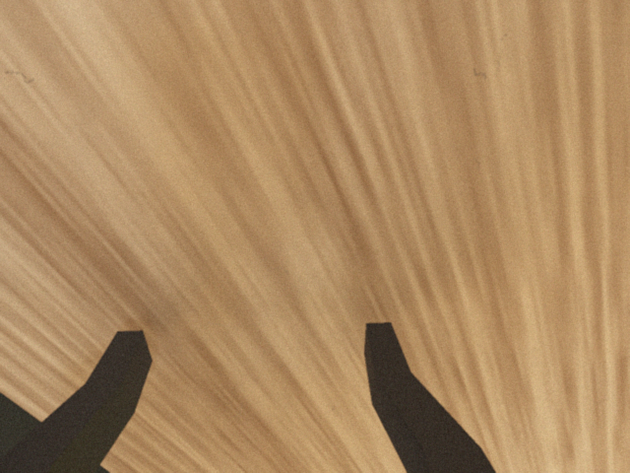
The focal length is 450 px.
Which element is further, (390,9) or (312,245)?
(312,245)

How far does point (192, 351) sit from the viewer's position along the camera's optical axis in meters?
0.14

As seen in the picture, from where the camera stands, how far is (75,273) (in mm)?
120

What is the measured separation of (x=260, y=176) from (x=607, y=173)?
84 millimetres

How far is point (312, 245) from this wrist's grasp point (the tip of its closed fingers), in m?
0.03

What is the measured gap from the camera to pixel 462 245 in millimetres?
119

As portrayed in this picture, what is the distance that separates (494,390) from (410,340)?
42mm

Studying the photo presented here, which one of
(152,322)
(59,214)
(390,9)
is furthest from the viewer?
(152,322)

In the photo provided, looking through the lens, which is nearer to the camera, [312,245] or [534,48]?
[534,48]

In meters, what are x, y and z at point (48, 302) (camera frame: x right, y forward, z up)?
(-0.075, 0.126, -0.018)

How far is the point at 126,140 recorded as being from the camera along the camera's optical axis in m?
0.10

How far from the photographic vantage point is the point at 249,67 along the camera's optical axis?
91mm

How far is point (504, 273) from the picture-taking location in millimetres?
125

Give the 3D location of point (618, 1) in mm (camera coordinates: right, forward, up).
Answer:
(59, 86, 45)

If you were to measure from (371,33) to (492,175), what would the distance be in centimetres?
4.5

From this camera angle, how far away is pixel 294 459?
0.18m

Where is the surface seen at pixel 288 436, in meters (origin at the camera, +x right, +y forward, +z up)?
(-0.010, 0.168, -0.075)

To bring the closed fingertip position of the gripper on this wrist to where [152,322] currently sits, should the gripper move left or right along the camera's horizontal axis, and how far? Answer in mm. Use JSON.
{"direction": "left", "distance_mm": 32}

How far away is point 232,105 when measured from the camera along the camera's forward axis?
9.6cm

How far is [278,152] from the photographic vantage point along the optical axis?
0.335ft

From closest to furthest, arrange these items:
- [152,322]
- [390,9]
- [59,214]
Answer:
[390,9] → [59,214] → [152,322]

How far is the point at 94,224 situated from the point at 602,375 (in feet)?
0.55

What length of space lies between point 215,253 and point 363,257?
4.0 cm

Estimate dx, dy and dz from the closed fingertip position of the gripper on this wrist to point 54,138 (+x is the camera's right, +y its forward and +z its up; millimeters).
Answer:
(-41, -25, 51)

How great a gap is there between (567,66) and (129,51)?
9.0cm
